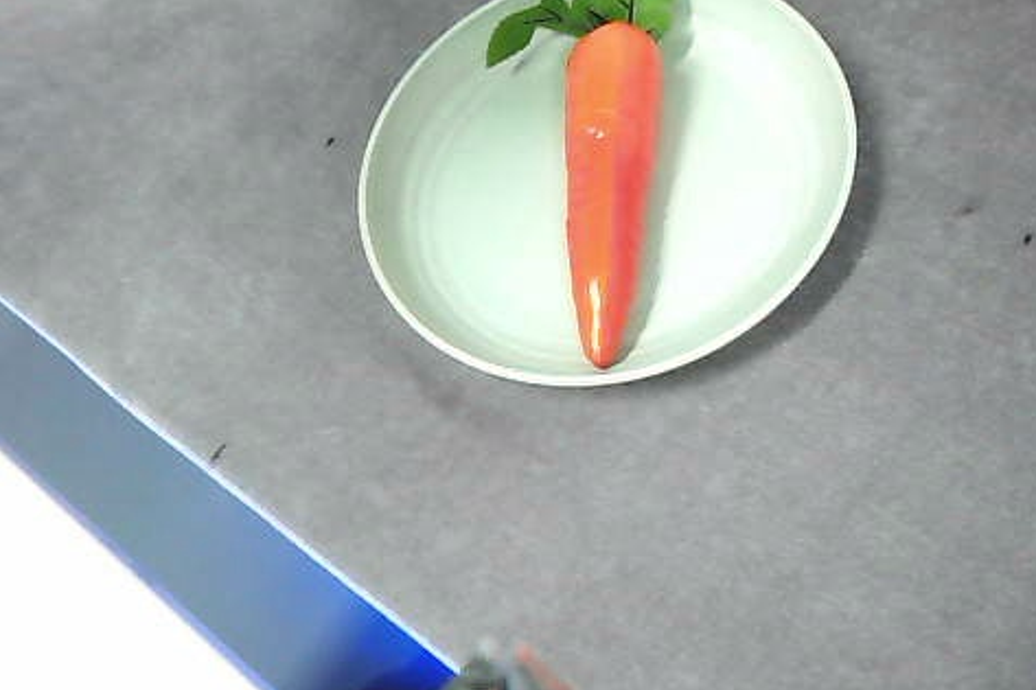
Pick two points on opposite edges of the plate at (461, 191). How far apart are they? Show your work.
True size ~ 20.2 cm
Opposite edges: (360, 191), (854, 163)
Size in the image = sqrt((854 - 360)**2 + (191 - 163)**2) = 495 px
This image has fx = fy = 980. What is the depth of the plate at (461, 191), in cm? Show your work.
Depth = focal length * true size / size in the image = 980 * 20.2 / 495 = 40.0 cm
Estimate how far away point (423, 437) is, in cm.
40.0
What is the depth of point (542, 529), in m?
0.375
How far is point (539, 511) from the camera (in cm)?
37.7
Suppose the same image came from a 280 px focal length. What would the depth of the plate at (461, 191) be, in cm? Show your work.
Depth = focal length * true size / size in the image = 280 * 20.2 / 495 = 11.4 cm
